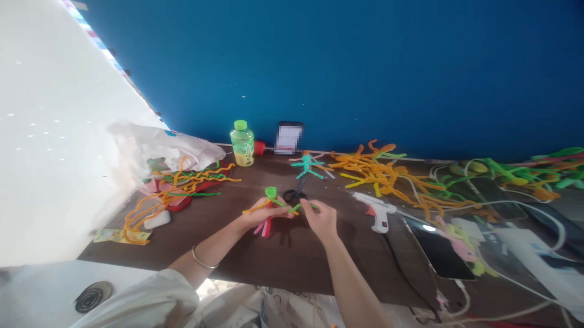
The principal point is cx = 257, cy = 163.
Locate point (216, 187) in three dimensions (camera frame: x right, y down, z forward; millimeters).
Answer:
(-124, 96, 440)

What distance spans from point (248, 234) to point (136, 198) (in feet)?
1.14

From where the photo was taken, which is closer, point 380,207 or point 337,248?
point 337,248

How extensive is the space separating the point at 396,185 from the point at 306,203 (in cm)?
37.1

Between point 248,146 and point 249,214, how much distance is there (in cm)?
22.5

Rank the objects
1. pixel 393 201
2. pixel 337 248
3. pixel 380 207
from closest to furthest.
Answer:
pixel 337 248
pixel 380 207
pixel 393 201

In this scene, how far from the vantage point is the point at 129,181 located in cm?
41.1

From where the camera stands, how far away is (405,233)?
1.178ft

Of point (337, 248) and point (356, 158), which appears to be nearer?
point (337, 248)

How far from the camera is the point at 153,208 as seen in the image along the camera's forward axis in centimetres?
38.5

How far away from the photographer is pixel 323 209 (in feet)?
1.02

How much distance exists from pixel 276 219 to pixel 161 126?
0.54 meters

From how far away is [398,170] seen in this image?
0.49m

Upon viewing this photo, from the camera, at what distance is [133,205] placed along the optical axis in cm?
40.0

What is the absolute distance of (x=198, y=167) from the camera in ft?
1.53

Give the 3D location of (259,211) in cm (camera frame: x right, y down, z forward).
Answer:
(0.5, 14.5, 32.7)

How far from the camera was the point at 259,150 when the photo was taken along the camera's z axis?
505 millimetres

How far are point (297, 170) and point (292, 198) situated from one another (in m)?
0.13

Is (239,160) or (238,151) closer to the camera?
(238,151)

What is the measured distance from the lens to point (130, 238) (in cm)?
33.9

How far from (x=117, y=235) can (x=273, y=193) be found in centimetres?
39.5

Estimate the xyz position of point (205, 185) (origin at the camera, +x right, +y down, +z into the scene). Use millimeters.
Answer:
(-157, 89, 442)

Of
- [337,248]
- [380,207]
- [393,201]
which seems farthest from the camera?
[393,201]
